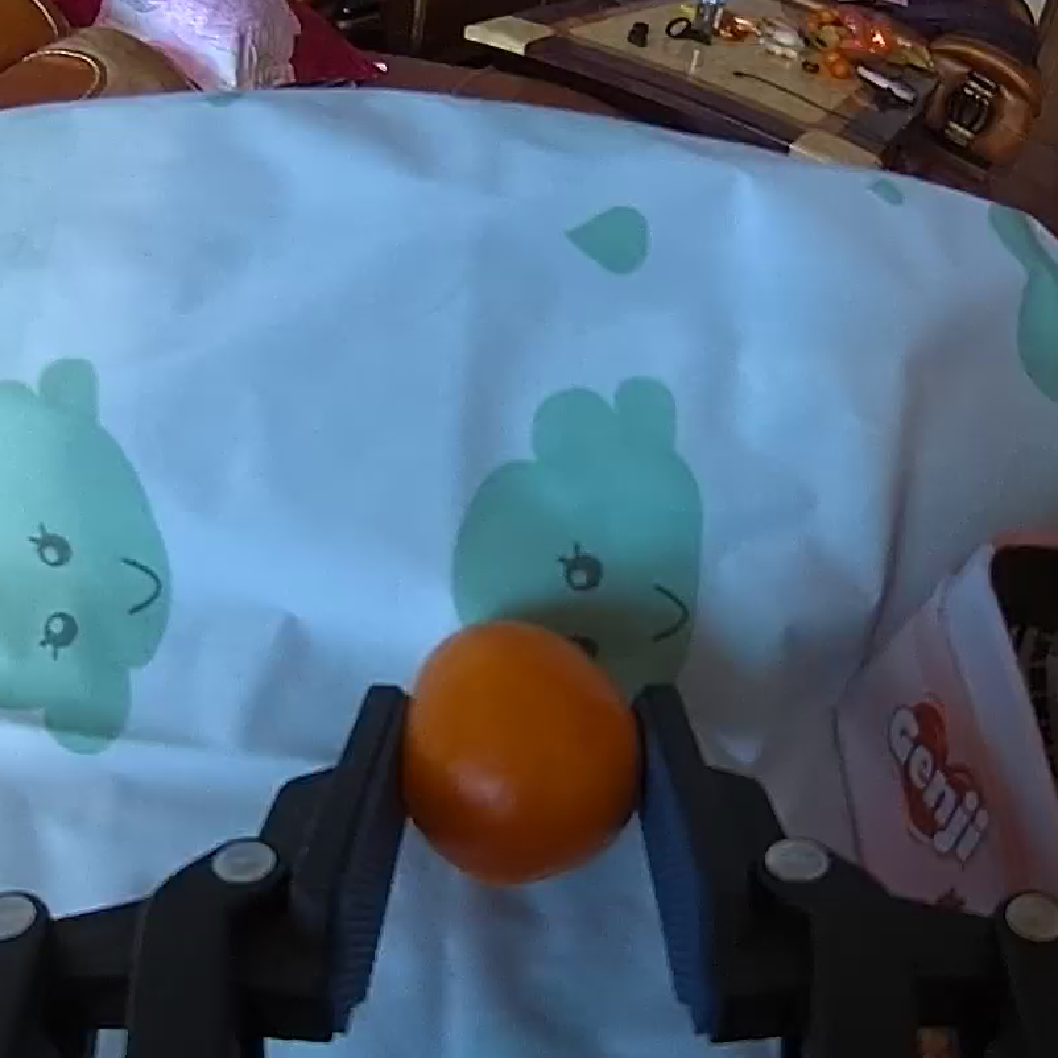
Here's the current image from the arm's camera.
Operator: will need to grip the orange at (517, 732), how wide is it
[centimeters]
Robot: 3.1 centimeters.
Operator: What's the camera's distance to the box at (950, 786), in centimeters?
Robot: 10.3 centimeters.
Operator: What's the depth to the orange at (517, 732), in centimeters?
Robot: 10.0 centimeters.
